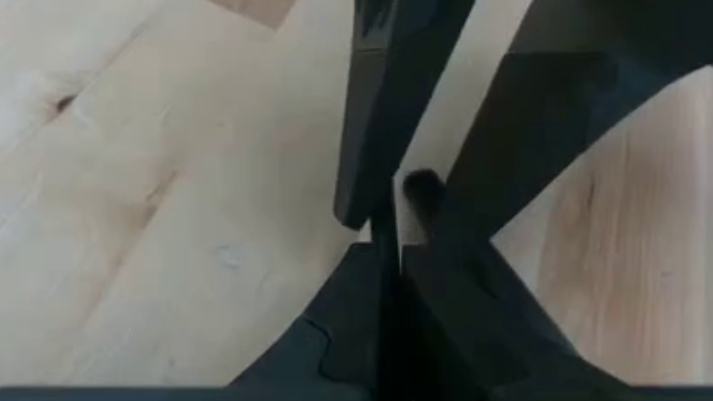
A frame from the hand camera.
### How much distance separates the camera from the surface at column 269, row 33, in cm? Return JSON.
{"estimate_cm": 15.7}

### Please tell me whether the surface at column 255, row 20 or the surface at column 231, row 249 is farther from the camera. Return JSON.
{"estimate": "surface at column 255, row 20"}

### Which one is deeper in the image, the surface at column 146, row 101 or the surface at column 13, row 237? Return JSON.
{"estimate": "surface at column 146, row 101"}

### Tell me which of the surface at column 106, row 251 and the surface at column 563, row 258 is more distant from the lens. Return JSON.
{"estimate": "surface at column 563, row 258"}

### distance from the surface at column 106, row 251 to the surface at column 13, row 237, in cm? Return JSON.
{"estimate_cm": 1.9}

